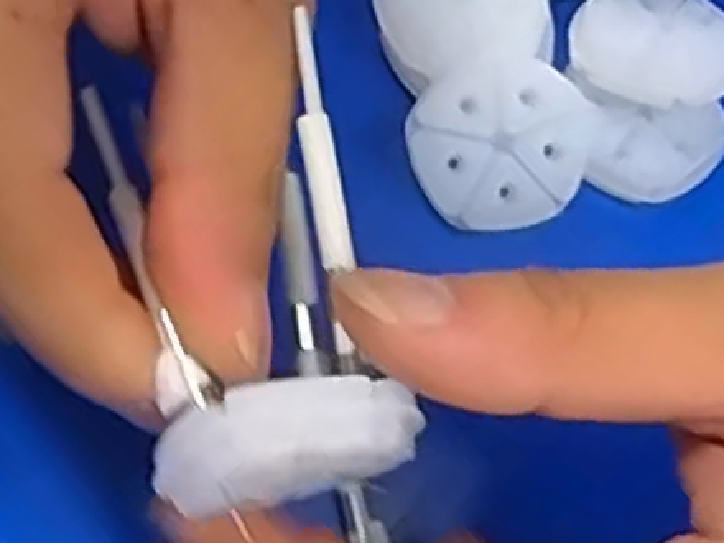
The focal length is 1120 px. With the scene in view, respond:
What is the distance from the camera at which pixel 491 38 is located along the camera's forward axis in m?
0.25

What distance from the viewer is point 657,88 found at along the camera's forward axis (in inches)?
9.78

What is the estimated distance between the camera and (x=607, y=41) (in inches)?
10.07

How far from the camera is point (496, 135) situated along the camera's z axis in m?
0.25

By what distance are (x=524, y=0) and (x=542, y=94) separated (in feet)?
0.08

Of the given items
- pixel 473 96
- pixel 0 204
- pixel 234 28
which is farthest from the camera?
pixel 473 96

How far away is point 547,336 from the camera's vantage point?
0.497 feet

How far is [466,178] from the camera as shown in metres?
0.25

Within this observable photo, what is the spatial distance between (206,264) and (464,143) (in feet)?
0.33

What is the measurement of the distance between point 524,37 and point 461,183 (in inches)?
1.43

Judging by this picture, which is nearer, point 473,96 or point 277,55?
point 277,55

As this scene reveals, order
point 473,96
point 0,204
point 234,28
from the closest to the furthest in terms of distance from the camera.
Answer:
point 0,204 → point 234,28 → point 473,96

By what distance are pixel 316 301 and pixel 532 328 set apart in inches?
1.67

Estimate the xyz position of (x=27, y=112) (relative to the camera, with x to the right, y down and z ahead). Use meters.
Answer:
(-0.044, -0.021, 0.143)

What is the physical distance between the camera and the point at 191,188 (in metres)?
0.16

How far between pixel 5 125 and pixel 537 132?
0.14 metres

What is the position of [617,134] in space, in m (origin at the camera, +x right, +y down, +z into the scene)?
(0.057, -0.031, 0.258)

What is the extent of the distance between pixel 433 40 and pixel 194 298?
11.4 centimetres

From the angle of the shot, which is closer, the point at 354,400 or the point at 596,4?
the point at 354,400

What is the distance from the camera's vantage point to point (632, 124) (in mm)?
259

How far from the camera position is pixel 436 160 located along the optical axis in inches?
9.70

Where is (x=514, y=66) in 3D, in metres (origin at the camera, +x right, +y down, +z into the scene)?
(0.033, -0.045, 0.247)
